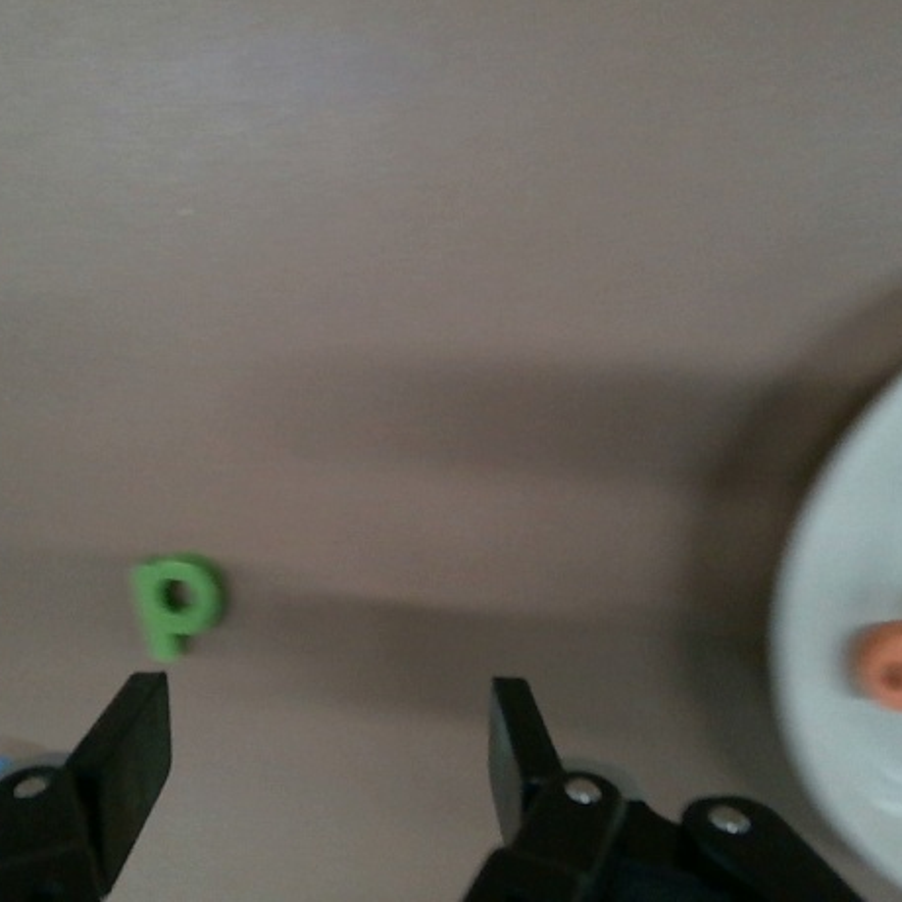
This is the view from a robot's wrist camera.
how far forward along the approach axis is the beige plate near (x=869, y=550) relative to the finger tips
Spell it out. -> Five centimetres
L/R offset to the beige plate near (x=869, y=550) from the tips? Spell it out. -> Right by fifteen centimetres
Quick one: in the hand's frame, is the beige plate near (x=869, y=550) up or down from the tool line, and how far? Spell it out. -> Up by two centimetres
